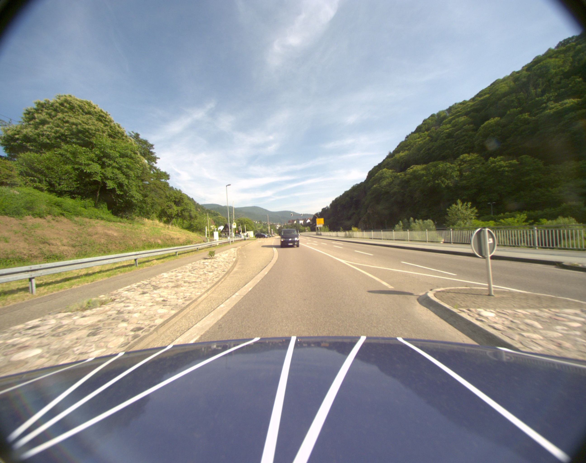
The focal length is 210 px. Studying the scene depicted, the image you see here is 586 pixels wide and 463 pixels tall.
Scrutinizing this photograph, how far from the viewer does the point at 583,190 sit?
199 feet

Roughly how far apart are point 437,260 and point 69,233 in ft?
91.6

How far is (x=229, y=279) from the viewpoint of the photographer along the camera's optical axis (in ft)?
25.1

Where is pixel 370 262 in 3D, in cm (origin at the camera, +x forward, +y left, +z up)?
(1030, -380, -145)

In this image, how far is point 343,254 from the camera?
14379 mm

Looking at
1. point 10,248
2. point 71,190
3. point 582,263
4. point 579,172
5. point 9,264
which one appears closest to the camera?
point 582,263

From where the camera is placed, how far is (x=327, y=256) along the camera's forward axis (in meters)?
13.6

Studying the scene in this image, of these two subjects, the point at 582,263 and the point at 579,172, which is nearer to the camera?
the point at 582,263

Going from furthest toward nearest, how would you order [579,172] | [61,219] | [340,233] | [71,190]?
1. [579,172]
2. [340,233]
3. [71,190]
4. [61,219]

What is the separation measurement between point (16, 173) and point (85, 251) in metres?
10.6

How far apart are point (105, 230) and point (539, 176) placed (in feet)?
380

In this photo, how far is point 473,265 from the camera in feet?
28.7

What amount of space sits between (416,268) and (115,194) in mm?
36264

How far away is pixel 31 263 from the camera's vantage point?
13.8 meters

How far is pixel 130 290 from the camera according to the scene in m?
6.12

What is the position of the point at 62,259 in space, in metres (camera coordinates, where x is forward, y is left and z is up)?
(15.65, 17.61, -1.96)

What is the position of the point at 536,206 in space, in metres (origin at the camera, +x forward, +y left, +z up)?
(68.98, -81.21, 9.25)

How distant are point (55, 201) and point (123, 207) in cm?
1128

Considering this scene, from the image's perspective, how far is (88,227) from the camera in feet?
65.8

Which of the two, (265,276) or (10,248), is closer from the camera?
(265,276)

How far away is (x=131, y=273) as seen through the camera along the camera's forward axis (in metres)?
8.75

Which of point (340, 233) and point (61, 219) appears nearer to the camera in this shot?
point (61, 219)

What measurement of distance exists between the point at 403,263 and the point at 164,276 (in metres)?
10.6
